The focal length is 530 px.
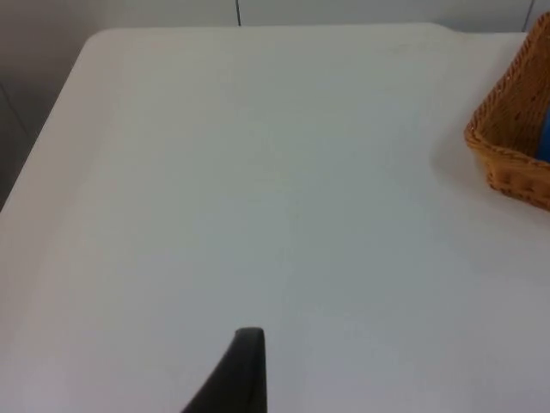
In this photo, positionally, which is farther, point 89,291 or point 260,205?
point 260,205

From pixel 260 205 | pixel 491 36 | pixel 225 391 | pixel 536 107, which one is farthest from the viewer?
pixel 491 36

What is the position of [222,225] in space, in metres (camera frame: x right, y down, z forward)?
(-0.055, 0.010, 0.516)

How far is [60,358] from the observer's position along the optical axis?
430 mm

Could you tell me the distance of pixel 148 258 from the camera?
0.493 metres

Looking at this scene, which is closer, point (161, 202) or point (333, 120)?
point (161, 202)

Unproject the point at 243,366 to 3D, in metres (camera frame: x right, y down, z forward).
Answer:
(-0.006, 0.027, 0.094)

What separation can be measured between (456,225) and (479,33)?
386 millimetres

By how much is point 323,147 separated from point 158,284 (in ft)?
0.778

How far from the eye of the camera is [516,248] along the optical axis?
1.583ft

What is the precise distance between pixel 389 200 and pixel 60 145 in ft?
1.226

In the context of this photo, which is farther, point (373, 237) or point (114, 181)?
point (114, 181)

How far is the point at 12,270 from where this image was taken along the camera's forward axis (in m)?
0.491

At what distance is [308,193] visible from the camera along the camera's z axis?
21.28 inches

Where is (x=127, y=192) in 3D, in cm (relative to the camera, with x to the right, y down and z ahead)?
(-15.8, -2.5, 55.3)

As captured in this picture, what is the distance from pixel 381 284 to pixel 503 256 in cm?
11.5

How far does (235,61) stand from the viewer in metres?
0.707

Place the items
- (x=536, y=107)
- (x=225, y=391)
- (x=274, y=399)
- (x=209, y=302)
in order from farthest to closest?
(x=536, y=107) → (x=209, y=302) → (x=274, y=399) → (x=225, y=391)

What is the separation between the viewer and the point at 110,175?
57.1 centimetres

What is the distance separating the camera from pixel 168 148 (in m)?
0.596

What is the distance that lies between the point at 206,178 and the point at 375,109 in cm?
22.0

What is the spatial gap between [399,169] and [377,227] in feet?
0.281

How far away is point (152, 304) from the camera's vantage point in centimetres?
46.0
